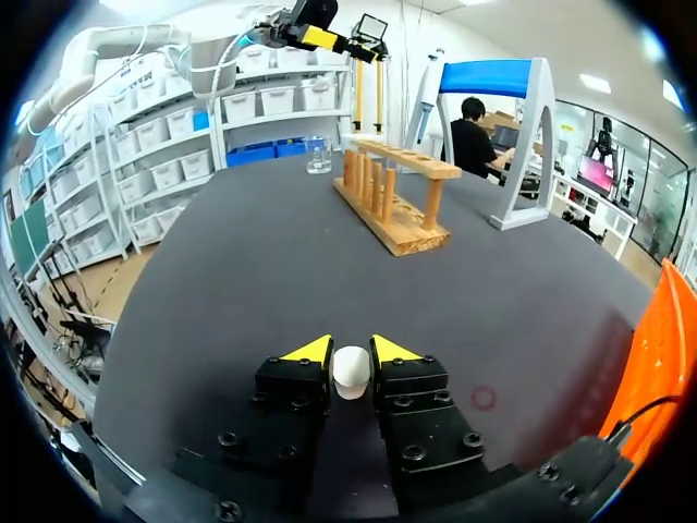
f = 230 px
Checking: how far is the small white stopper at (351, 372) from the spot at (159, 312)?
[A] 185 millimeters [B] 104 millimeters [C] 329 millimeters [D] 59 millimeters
A

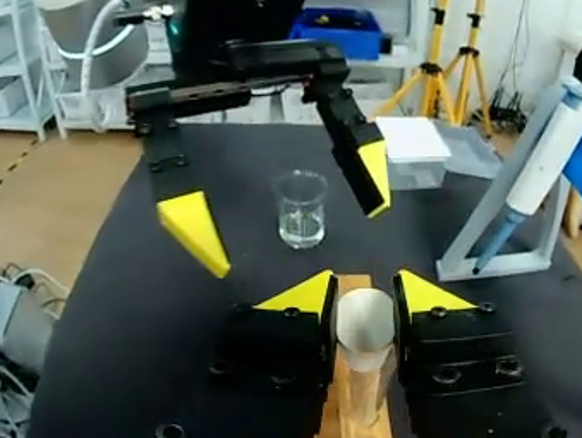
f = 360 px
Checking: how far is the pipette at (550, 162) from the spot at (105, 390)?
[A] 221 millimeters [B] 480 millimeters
B

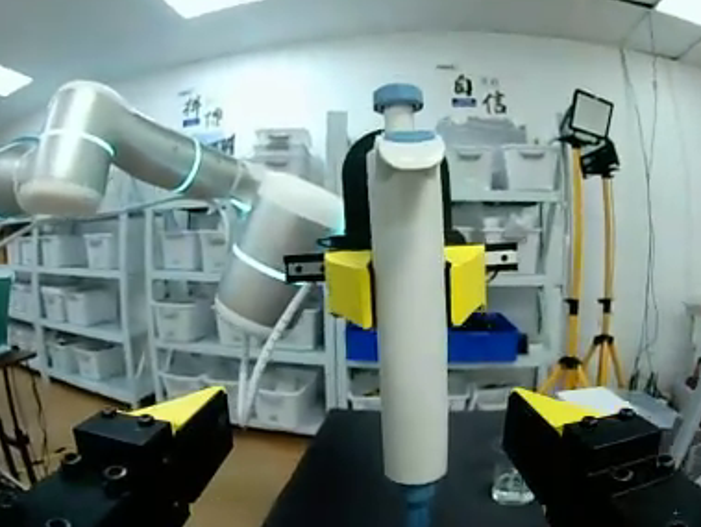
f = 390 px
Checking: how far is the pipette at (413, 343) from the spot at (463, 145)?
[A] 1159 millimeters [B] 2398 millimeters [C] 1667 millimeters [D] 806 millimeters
B

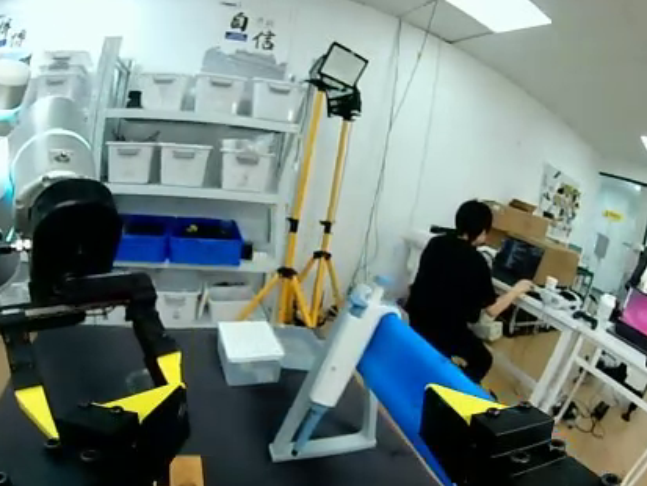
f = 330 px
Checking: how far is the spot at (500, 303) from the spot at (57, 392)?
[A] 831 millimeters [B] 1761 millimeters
B

